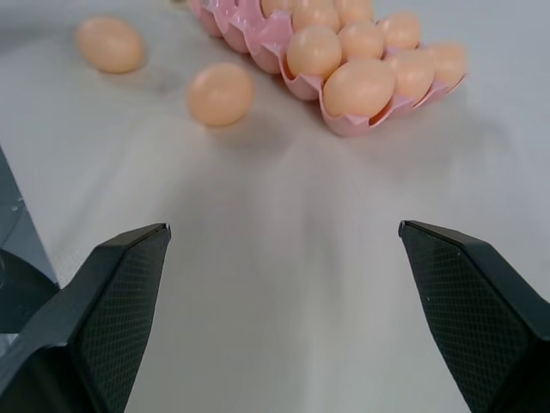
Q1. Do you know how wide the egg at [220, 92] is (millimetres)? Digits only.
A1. 45

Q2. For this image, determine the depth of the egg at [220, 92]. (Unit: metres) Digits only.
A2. 0.219

